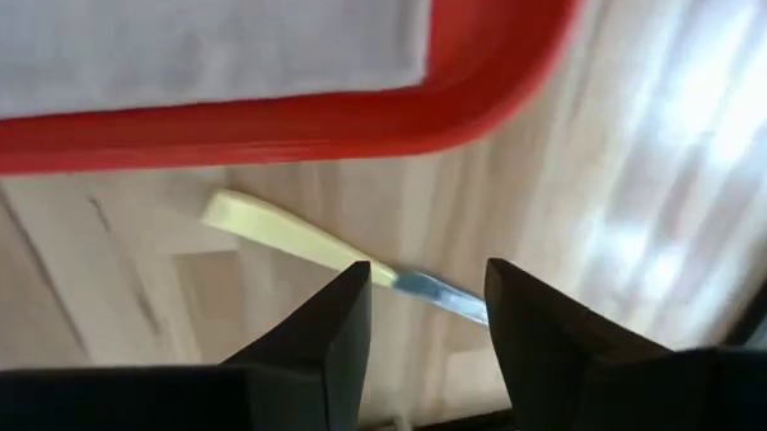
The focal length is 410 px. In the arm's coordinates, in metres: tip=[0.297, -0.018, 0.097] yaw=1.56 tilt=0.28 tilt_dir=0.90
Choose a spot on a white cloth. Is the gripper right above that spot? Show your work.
White cloth: at (93, 43)
Going straight down, the gripper lands at: (371, 155)
Offset right in the image ≈ -0.098 m
Offset up in the image ≈ 0.048 m
Image right, in the arm's axes = (cos(yaw), sin(yaw)) = (cos(1.56), sin(1.56)) = (0.011, 1.000)
Image up, in the arm's axes = (-sin(yaw), cos(yaw)) = (-1.000, 0.011)
Move = offset right × image right + offset up × image up = -0.098 × (0.011, 1.000) + 0.048 × (-1.000, 0.011) = (-0.049, -0.097) m
Target = tip + move = (0.297, -0.018) + (-0.049, -0.097) = (0.248, -0.115) m
Distance to move = √((-0.049)² + (-0.097)²) = 0.109 m
Lined up (within 0.02 m)? 0.109 ≥ 0.02, so no
